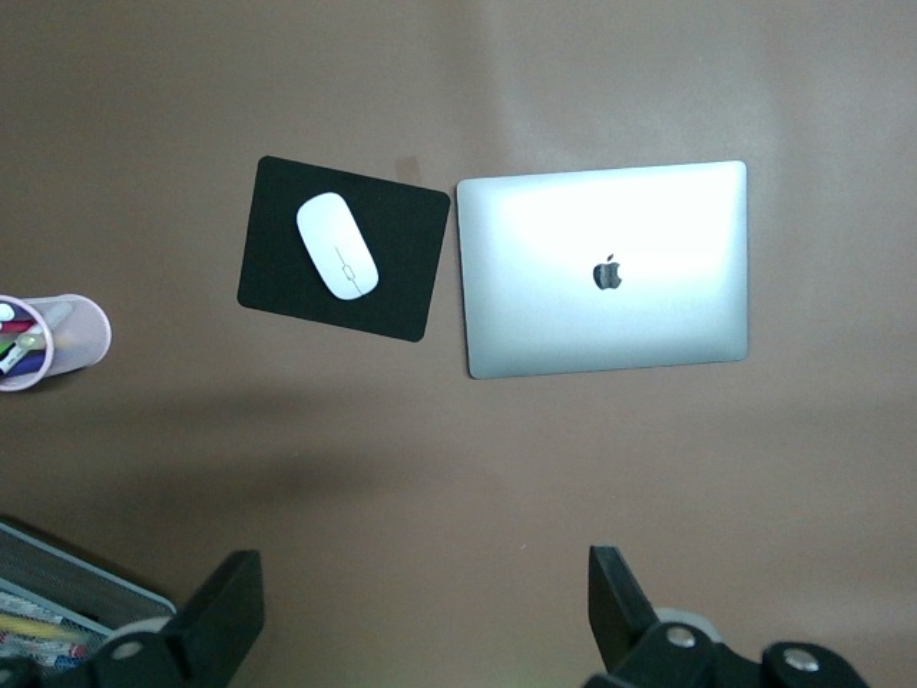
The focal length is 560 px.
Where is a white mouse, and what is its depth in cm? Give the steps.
Pixel: (325, 222)
Opposite edges: (312, 198), (361, 295)
Span in pixels = √((361 - 312)² + (295 - 198)²) = 109 px
Physical span ≈ 11.1 cm
Distance from the camera = focal length · physical span / span in pixels = 560 · 11.1 / 109 = 57.0 cm
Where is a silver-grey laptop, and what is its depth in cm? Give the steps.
Pixel: (609, 268)
Opposite edges: (463, 279), (745, 260)
Span in pixels = √((745 - 463)² + (279 - 260)²) = 283 px
Physical span ≈ 29.8 cm
Distance from the camera = focal length · physical span / span in pixels = 560 · 29.8 / 283 = 59.0 cm
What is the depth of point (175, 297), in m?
0.598
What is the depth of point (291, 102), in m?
0.571
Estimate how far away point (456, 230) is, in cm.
58.7
